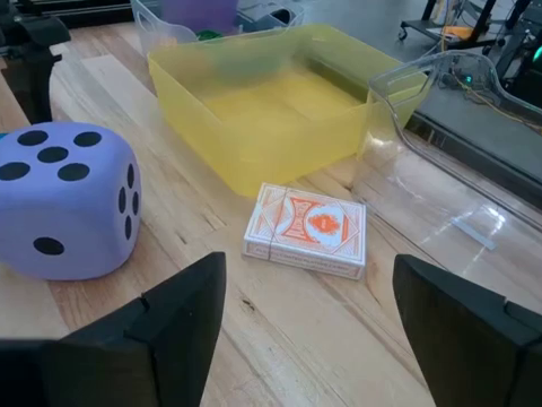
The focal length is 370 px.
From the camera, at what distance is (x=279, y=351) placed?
0.232 m

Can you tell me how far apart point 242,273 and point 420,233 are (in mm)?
162

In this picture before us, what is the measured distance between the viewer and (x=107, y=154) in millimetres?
230

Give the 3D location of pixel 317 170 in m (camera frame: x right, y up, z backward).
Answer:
(0.047, 0.033, -0.368)

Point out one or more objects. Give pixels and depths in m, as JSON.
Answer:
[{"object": "card pack", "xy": [307, 231], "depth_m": 0.284}, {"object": "yellow bin", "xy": [265, 102], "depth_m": 0.455}]

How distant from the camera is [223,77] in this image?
17.51 inches

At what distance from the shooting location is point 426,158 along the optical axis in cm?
40.6

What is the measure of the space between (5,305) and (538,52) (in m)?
2.920

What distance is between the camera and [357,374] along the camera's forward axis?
0.226 metres

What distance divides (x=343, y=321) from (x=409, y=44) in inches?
132.28

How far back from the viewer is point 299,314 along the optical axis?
25.2 centimetres

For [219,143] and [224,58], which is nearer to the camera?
[219,143]

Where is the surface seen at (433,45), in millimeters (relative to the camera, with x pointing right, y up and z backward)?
(1377, 1337, -3089)

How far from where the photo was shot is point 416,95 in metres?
0.384

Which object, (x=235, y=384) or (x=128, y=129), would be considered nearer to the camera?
(x=235, y=384)

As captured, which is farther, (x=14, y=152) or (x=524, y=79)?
(x=524, y=79)

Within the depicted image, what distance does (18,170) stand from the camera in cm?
21.1

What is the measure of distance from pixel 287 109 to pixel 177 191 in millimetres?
191
